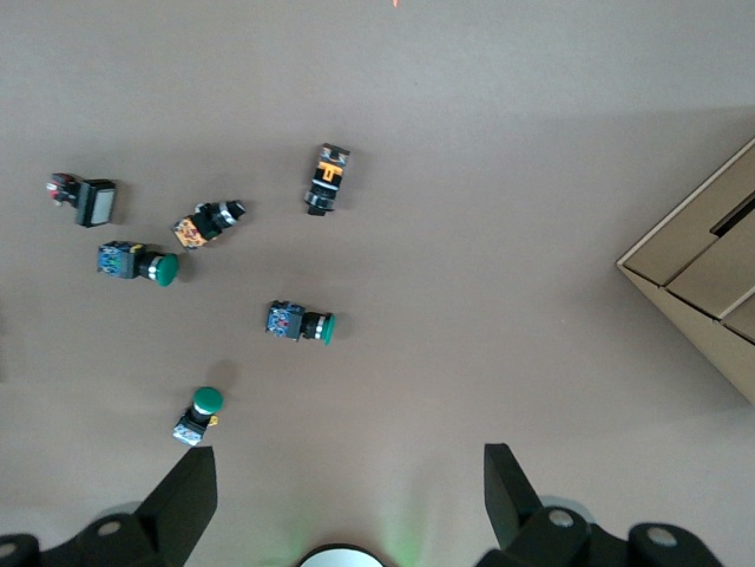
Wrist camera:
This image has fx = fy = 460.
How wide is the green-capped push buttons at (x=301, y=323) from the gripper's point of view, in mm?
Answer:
39 mm
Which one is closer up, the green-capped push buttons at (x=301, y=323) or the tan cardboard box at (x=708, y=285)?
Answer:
the tan cardboard box
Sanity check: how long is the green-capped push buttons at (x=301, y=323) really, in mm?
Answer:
81 mm
